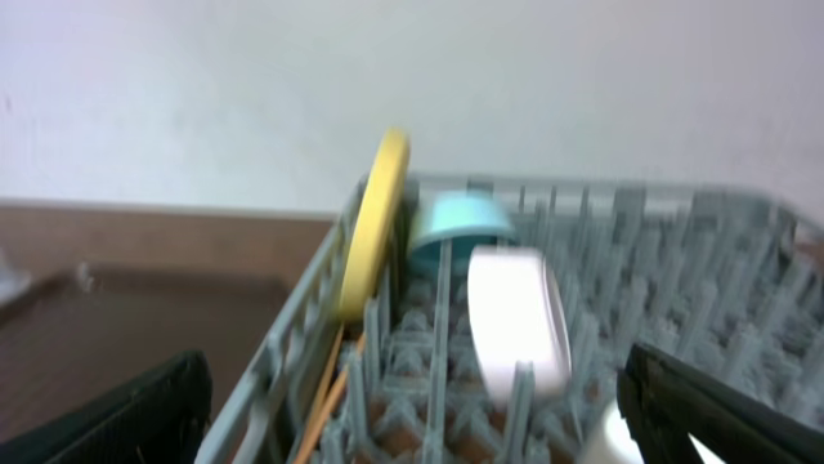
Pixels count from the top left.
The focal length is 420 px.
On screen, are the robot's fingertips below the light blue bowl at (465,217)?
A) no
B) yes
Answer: B
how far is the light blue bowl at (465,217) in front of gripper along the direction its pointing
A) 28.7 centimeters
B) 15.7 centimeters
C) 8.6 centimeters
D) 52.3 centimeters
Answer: A
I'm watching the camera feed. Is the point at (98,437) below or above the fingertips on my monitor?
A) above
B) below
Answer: B
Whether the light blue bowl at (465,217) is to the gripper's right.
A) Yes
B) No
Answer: A
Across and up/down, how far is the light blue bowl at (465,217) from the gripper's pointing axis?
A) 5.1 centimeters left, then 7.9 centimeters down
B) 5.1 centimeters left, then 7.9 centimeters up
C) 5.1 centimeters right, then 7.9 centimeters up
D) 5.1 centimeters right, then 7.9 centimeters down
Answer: D
